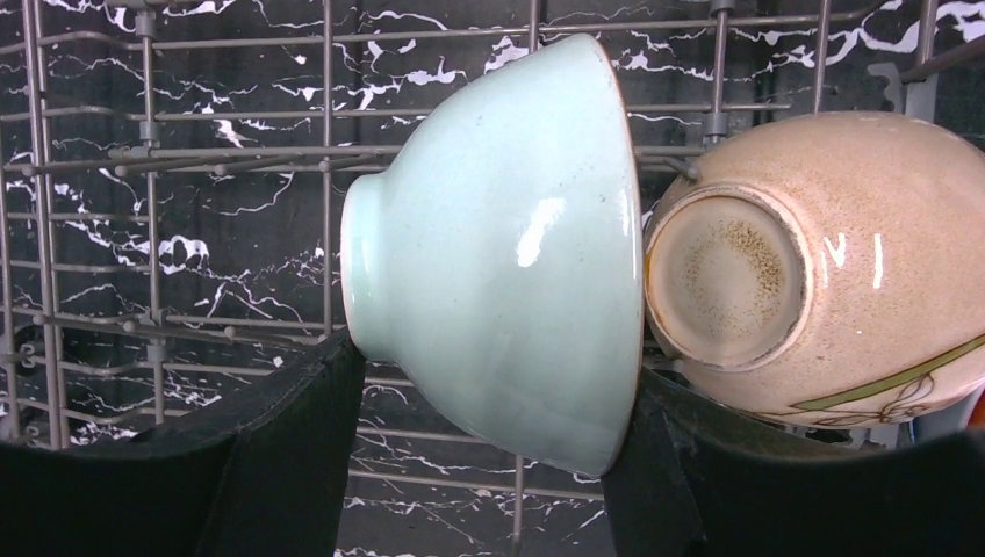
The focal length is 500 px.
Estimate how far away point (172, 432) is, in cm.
7.5
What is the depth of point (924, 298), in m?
0.13
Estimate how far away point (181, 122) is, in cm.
32.0
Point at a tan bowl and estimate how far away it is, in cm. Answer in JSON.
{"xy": [815, 263], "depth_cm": 13.7}
